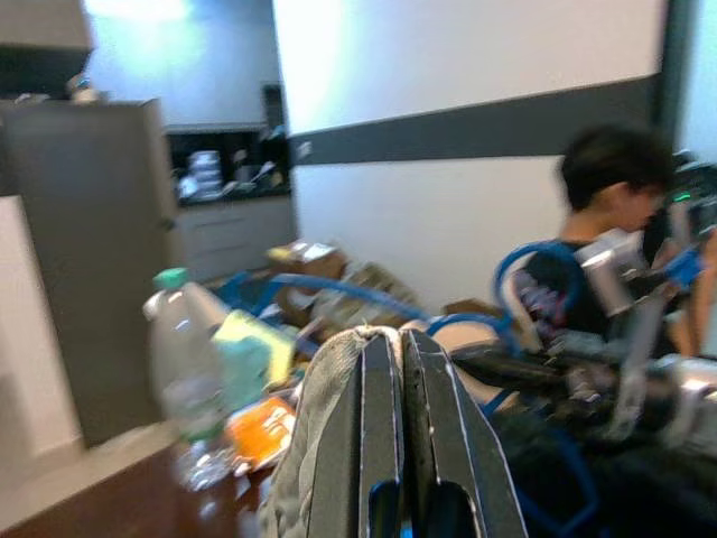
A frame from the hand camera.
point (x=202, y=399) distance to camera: 0.540 m
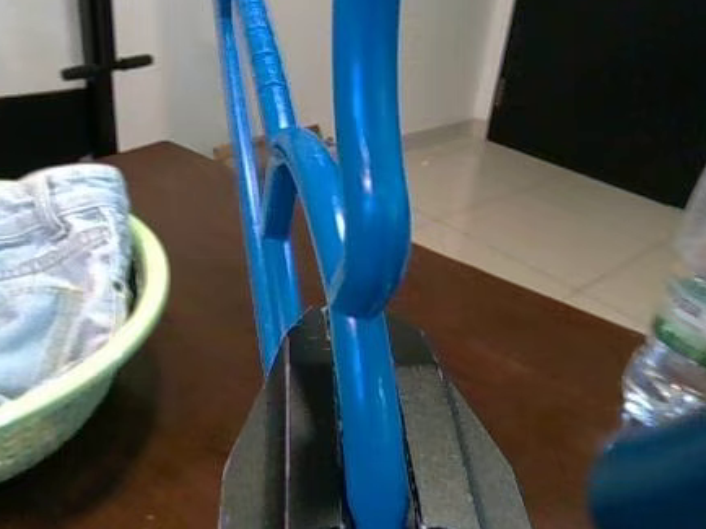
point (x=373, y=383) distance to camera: 0.071 m
